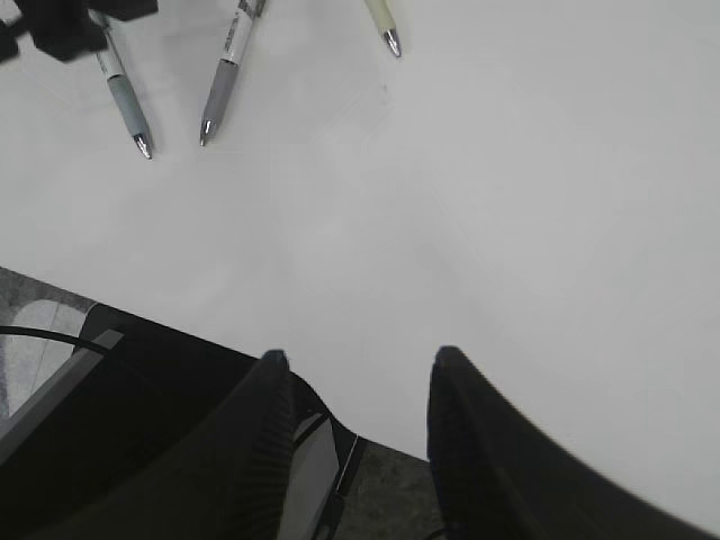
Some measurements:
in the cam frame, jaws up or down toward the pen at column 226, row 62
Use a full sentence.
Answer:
To face the pen at column 226, row 62 head-on, the arm should shift in its camera frame up.
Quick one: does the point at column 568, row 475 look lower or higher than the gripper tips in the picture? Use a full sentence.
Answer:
The point at column 568, row 475 is lower in the picture.
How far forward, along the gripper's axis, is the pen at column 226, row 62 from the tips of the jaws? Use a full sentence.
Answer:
Depth-wise, along the approach, the pen at column 226, row 62 lies in front of the fingers by 26.7 centimeters.
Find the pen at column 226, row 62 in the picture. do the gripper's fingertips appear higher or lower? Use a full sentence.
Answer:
The gripper's fingertips are lower in the picture.
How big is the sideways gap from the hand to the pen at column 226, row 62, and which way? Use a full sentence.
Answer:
The arm's lateral step to align the jaws with the pen at column 226, row 62 is 7.6 centimeters left.
